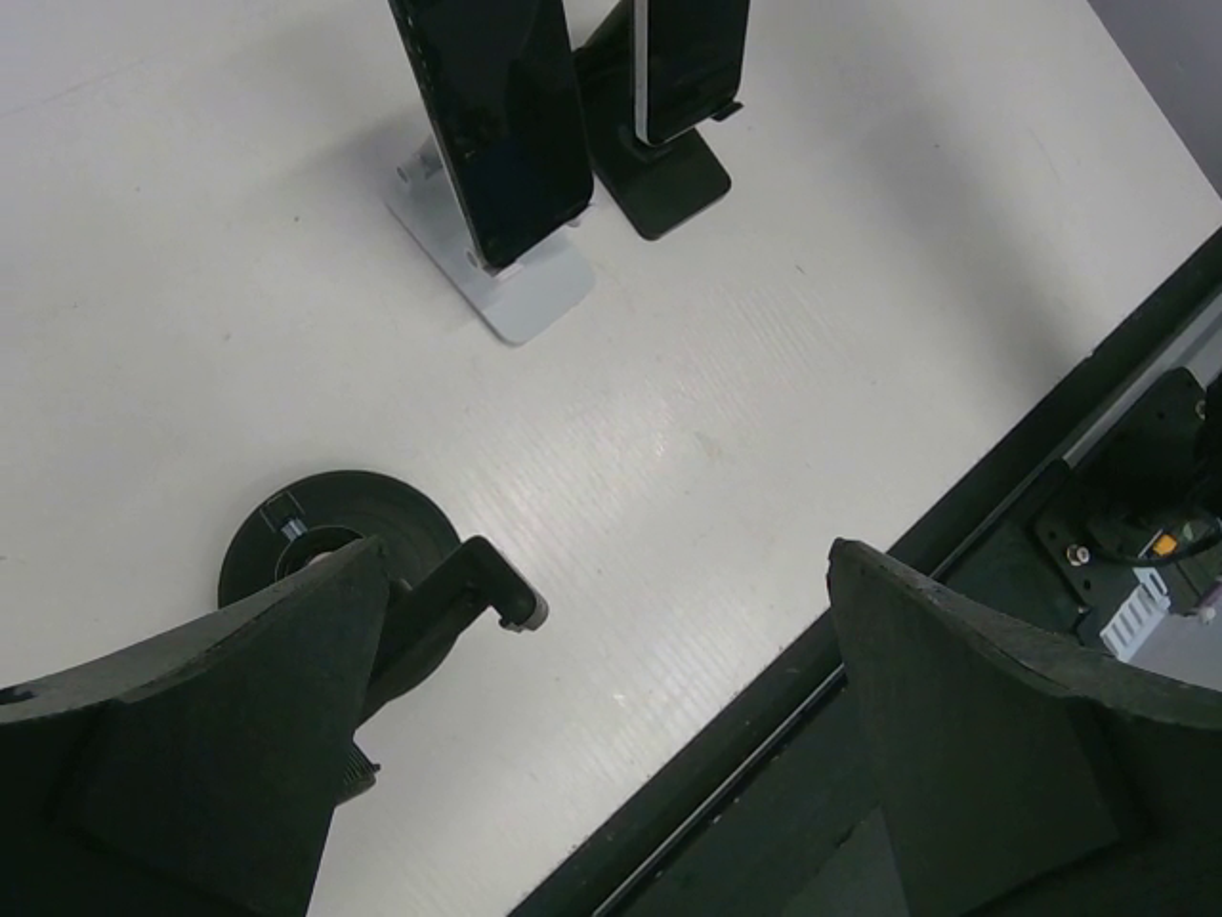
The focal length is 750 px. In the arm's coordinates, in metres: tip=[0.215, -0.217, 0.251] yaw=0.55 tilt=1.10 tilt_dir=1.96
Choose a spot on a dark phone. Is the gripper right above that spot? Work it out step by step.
Dark phone: at (489, 58)
Going straight down, the gripper lands at: (465, 592)
Error right in the picture: about -0.014 m (as if seen from straight overhead; perspective puts the point's pixel right of the landing spot)
Error up in the picture: about 0.201 m
Picture right, in the arm's axes = (cos(yaw), sin(yaw)) = (cos(0.55), sin(0.55)) = (0.853, 0.523)
Picture up, in the arm's axes = (-sin(yaw), cos(yaw)) = (-0.523, 0.853)
Move = error right * picture right + error up * picture up = -0.014 * (0.853, 0.523) + 0.201 * (-0.523, 0.853) = (-0.117, 0.164) m
New position = tip + move = (0.215, -0.217) + (-0.117, 0.164) = (0.098, -0.053) m
Distance to move = sqrt((-0.117)^2 + 0.164^2) = 0.201 m
Lined up (within 0.02 m)? 0.201 >= 0.02, so no
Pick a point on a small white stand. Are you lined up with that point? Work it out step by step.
Small white stand: at (520, 300)
Going straight down, the gripper lands at: (465, 592)
Error right in the picture: about 0.022 m
Error up in the picture: about 0.154 m
Picture right, in the arm's axes = (cos(yaw), sin(yaw)) = (cos(0.55), sin(0.55)) = (0.853, 0.523)
Picture up, in the arm's axes = (-sin(yaw), cos(yaw)) = (-0.523, 0.853)
Move = error right * picture right + error up * picture up = 0.022 * (0.853, 0.523) + 0.154 * (-0.523, 0.853) = (-0.062, 0.143) m
New position = tip + move = (0.215, -0.217) + (-0.062, 0.143) = (0.153, -0.074) m
Distance to move = sqrt((-0.062)^2 + 0.143^2) = 0.156 m
Lined up (within 0.02 m)? 0.156 >= 0.02, so no
